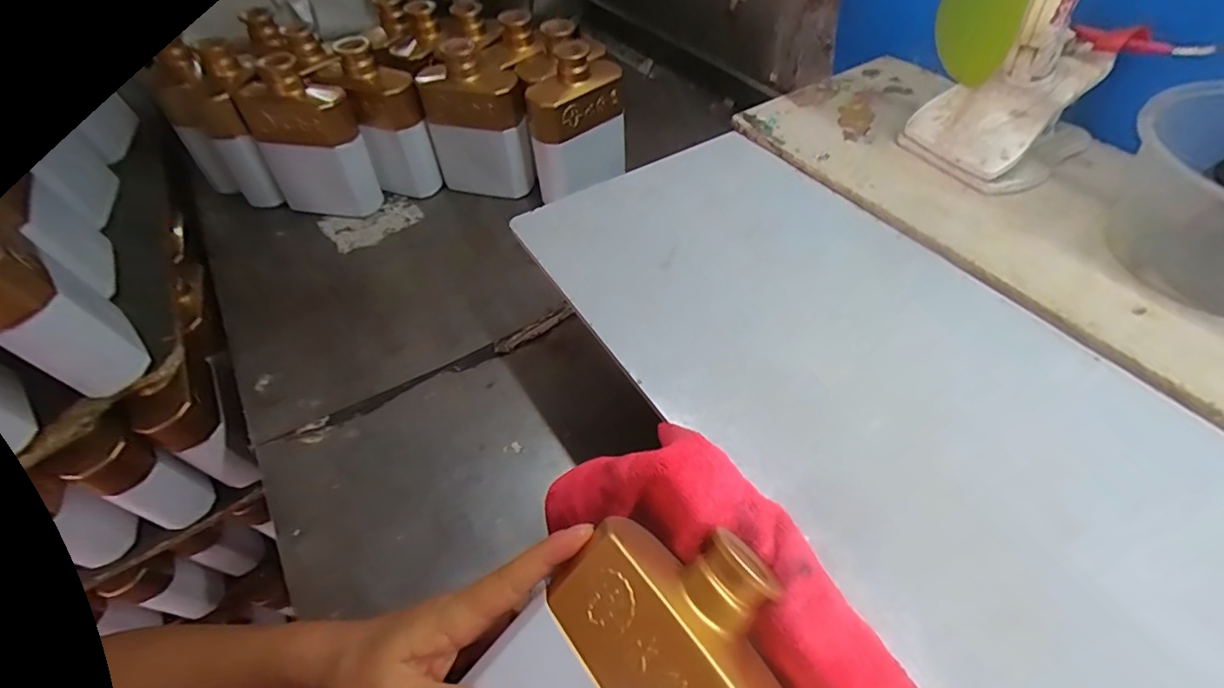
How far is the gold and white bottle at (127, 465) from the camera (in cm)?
54.4
